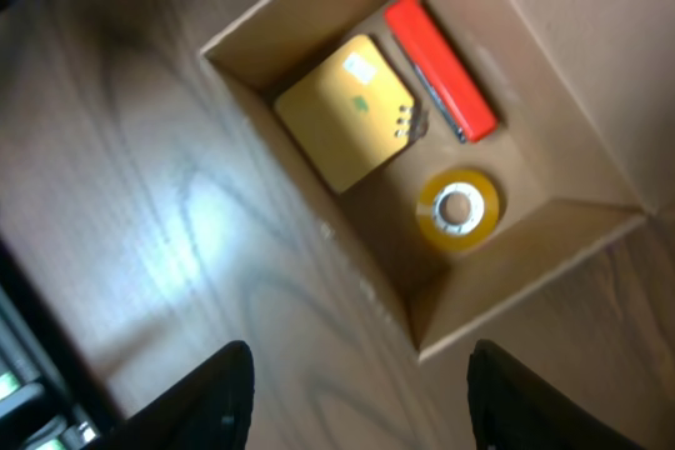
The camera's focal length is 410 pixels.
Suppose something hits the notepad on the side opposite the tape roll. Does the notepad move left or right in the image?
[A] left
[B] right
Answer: [B] right
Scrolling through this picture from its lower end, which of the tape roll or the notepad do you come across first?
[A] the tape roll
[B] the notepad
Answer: [A] the tape roll
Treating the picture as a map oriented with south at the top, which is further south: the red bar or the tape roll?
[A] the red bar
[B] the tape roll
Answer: [A] the red bar
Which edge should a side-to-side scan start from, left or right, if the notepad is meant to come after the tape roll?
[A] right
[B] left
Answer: [A] right
